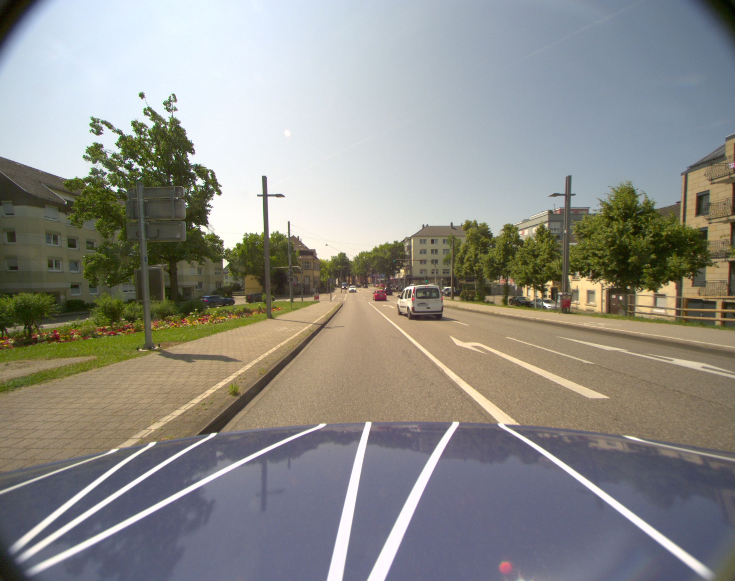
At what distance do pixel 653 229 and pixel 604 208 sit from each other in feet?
8.84

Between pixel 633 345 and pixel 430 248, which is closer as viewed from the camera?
pixel 633 345

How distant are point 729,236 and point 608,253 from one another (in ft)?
43.3

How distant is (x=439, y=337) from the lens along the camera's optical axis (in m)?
8.85

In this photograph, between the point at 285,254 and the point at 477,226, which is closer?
the point at 477,226

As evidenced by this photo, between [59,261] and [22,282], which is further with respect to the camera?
[59,261]

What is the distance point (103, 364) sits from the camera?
5.48 m

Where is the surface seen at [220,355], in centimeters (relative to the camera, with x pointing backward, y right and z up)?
(-639, -367, -154)

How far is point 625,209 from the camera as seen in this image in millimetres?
13736

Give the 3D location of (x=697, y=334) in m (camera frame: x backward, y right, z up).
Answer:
(-8.12, 10.35, -1.29)

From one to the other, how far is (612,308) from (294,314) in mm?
32025

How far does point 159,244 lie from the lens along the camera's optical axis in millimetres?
6420

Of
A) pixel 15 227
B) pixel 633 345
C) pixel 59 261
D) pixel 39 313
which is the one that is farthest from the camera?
pixel 59 261

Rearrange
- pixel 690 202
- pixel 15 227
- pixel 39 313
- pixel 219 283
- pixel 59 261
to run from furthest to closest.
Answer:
pixel 219 283 → pixel 59 261 → pixel 15 227 → pixel 690 202 → pixel 39 313

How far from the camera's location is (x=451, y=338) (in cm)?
861

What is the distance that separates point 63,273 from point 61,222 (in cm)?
559

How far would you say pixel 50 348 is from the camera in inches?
313

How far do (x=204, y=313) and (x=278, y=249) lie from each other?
38115mm

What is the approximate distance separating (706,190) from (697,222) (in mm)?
2307

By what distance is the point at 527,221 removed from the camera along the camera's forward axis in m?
72.8

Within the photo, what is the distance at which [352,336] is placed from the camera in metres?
9.67

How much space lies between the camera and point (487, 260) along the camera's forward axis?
94.0 feet

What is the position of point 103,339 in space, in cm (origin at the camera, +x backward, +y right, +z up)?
(-913, -940, -161)
